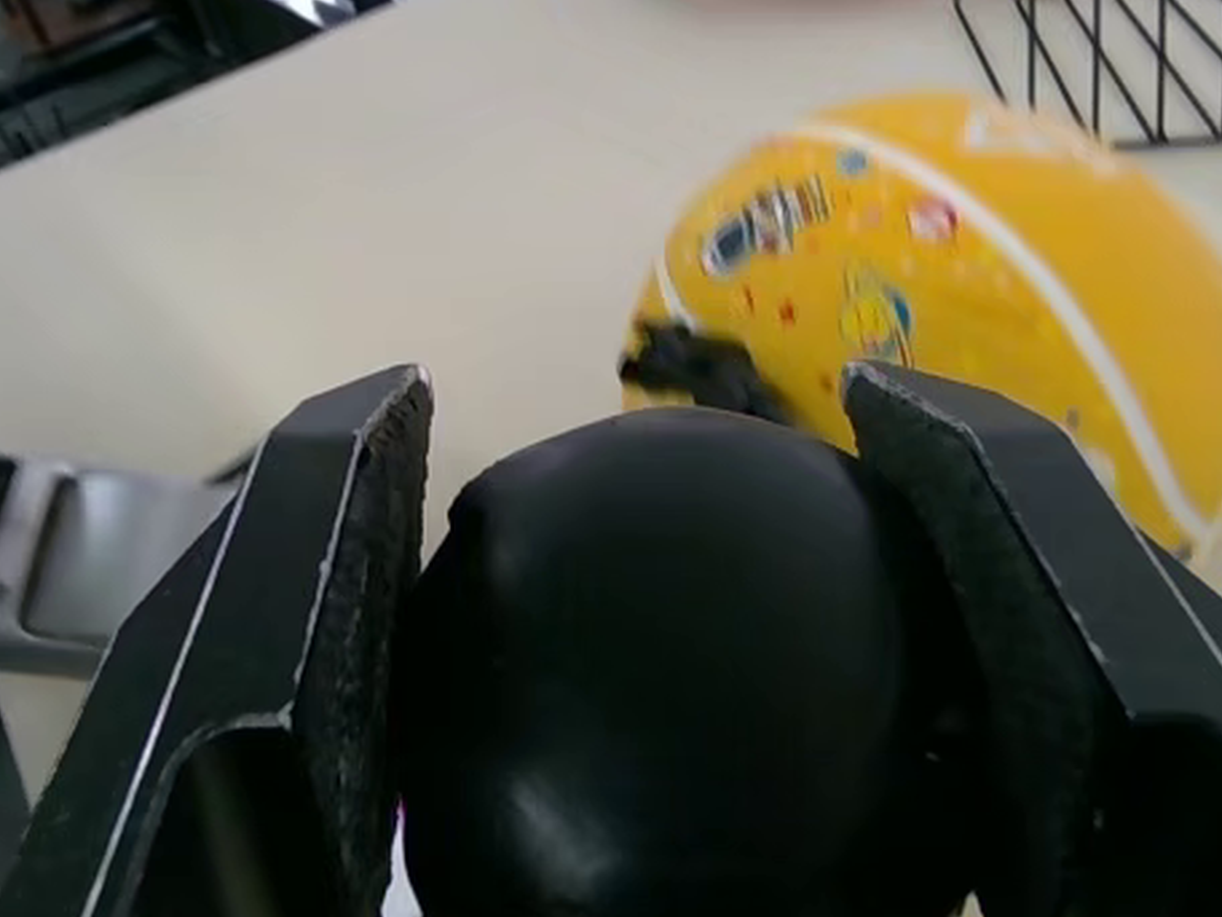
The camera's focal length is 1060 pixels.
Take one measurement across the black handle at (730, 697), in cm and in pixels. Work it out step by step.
Physical size ≈ 4.0 cm
Endpoints: (400, 697), (958, 697)
Size in pixels = 958 − 400 = 558 px
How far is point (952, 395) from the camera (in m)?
0.083
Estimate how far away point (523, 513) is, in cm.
8.1
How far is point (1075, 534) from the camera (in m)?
0.065
